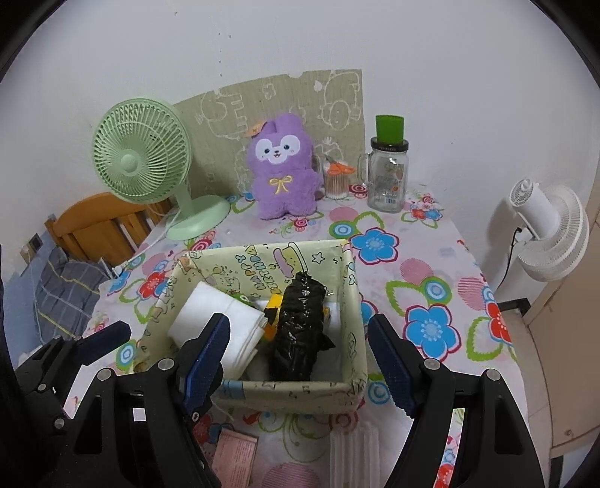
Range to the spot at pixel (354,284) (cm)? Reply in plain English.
In this image, the depth of the spot at pixel (354,284) is roughly 19.0 centimetres.
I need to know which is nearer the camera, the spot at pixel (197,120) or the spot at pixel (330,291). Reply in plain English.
Of the spot at pixel (330,291) and the spot at pixel (197,120), the one nearer the lens is the spot at pixel (330,291).
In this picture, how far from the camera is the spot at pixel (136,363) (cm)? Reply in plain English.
Looking through the camera, the spot at pixel (136,363) is about 14.8 centimetres away.
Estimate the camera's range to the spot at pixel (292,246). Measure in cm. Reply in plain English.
The spot at pixel (292,246) sits 24.0 centimetres from the camera.
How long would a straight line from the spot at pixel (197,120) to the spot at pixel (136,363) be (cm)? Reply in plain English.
The distance separating the spot at pixel (197,120) and the spot at pixel (136,363) is roughly 52.6 centimetres.
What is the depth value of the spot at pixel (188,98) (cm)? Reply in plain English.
Along the camera's viewing axis, the spot at pixel (188,98) is 40.6 centimetres out.
